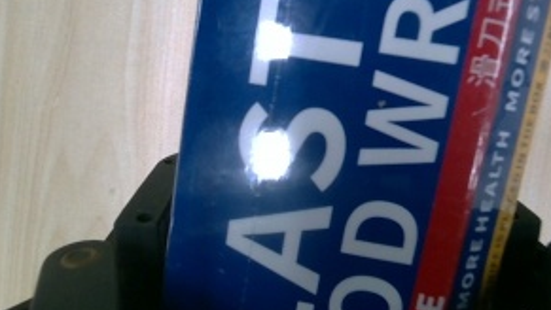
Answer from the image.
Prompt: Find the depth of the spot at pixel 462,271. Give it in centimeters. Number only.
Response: 6.0

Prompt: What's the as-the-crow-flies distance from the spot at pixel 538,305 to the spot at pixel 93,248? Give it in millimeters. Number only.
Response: 76

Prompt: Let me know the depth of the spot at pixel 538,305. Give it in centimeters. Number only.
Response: 6.8

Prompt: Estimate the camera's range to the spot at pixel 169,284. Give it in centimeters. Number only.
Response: 6.7

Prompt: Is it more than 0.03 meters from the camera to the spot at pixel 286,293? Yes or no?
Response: Yes.

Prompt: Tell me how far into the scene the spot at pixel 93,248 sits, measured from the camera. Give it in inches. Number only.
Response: 2.8

